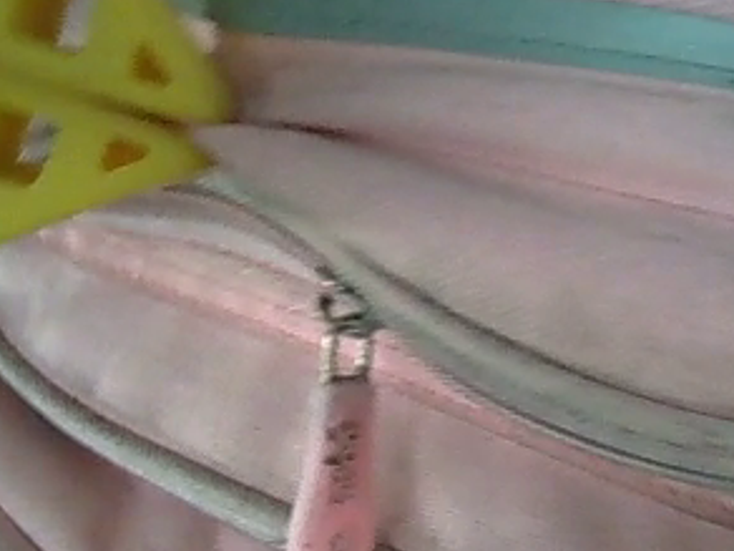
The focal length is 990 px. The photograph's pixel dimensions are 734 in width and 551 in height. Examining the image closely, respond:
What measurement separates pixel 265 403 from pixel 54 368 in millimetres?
47

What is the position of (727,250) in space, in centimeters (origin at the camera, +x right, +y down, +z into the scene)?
(4.8, -0.3, 12.8)

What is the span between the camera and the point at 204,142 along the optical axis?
143 millimetres

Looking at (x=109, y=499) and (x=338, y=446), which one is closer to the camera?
(x=338, y=446)

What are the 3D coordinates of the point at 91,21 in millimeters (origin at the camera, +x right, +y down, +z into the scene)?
(-36, -33, 131)

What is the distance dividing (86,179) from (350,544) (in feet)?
0.210

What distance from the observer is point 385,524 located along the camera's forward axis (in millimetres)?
150

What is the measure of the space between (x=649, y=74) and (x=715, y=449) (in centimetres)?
5.5

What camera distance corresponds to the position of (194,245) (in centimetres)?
17.4

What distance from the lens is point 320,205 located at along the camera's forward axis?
0.141 metres

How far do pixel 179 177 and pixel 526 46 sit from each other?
0.179 ft

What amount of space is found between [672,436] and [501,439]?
0.032 metres

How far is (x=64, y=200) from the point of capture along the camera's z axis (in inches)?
5.35

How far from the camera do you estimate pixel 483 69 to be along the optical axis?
148mm

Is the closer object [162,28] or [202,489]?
[162,28]

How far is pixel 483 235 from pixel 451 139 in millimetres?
18

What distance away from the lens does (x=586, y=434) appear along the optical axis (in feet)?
0.415

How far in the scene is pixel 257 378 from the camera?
0.170 meters

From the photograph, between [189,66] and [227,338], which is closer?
[189,66]

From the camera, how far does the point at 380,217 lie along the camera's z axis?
13.9 centimetres

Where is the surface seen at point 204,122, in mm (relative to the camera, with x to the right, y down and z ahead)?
(-23, -22, 143)
